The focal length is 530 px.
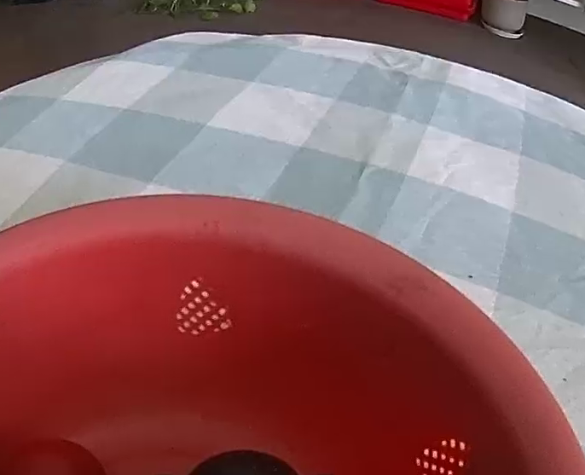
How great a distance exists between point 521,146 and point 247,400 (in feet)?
0.715

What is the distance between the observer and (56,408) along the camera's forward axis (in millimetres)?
142

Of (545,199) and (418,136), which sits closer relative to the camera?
(545,199)

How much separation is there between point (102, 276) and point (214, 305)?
33 millimetres

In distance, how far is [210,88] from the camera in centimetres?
30.7

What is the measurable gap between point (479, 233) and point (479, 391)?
0.410ft

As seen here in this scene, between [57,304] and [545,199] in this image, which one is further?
[545,199]

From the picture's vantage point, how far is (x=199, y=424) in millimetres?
147

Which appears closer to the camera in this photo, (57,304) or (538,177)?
(57,304)

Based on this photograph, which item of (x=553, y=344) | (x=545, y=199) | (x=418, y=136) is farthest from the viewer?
(x=418, y=136)

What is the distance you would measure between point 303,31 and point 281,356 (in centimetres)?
162.1

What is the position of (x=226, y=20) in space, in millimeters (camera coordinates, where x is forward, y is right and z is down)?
(1687, -205, -757)

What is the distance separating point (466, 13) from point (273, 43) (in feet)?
5.401

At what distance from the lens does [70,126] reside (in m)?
0.281

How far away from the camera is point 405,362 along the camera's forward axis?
123 mm

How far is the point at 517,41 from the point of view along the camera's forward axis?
1.668 meters

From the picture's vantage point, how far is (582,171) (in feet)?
0.866

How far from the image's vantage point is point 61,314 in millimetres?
138

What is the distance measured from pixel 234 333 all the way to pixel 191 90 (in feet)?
0.663

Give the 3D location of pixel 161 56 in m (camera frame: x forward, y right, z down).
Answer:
(0.345, -0.087, -0.130)

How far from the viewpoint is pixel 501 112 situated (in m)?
0.302

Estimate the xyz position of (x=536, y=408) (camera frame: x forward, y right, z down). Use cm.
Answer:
(10.1, 5.4, 3.4)

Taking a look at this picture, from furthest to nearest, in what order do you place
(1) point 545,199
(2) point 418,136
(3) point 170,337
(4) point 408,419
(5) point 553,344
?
(2) point 418,136 → (1) point 545,199 → (5) point 553,344 → (3) point 170,337 → (4) point 408,419
